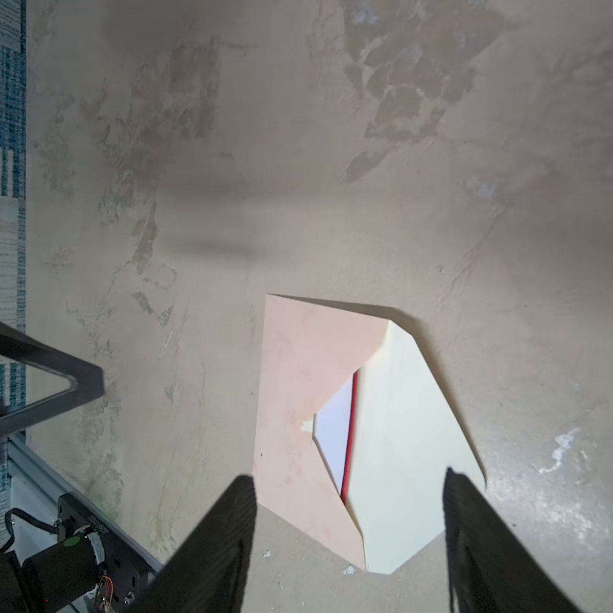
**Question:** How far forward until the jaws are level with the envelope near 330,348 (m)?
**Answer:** About 0.138 meters.

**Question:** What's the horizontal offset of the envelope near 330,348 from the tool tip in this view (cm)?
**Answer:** Approximately 1.1 centimeters to the left.

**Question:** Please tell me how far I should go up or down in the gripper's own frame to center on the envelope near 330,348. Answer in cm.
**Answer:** The gripper should go 4.6 centimeters down.

